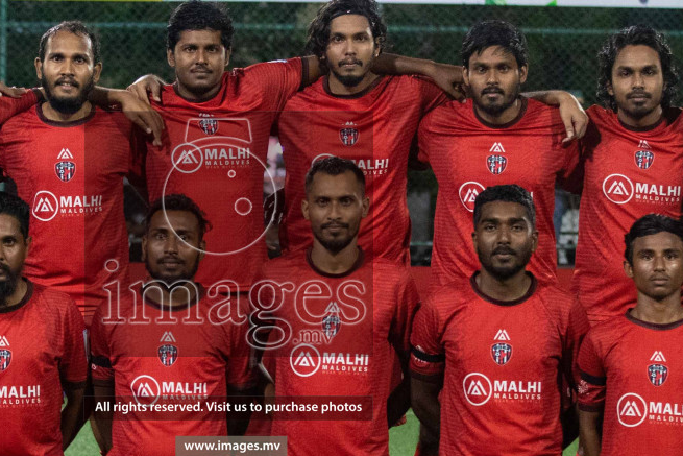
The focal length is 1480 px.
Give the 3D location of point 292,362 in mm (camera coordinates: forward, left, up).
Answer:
(5195, 172, -472)

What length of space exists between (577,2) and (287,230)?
791 cm

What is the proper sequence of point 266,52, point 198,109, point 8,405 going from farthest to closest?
point 266,52 > point 198,109 > point 8,405

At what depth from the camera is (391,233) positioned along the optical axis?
5.88 metres

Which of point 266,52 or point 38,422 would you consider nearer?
point 38,422

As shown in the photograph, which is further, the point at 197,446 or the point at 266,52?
the point at 266,52

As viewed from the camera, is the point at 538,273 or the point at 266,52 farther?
the point at 266,52

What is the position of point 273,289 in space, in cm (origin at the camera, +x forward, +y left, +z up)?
(531, 24, -22)

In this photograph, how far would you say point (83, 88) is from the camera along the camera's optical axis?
18.6 feet

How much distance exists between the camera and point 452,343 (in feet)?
16.8

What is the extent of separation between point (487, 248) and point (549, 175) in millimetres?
796

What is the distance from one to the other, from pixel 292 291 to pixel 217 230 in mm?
757

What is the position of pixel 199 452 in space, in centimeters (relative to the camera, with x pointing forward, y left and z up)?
(513, 49, -78)

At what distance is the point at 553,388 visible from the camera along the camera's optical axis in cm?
511

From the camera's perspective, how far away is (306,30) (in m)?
15.1

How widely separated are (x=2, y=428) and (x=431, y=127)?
204 cm

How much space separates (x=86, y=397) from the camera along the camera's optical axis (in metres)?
5.28

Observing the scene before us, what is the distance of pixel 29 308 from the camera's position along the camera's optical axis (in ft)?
16.9

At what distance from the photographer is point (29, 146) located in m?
5.73

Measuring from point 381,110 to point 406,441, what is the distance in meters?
4.97

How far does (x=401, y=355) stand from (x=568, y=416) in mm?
630

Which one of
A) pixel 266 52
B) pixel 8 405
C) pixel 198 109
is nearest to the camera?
pixel 8 405

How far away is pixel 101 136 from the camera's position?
227 inches
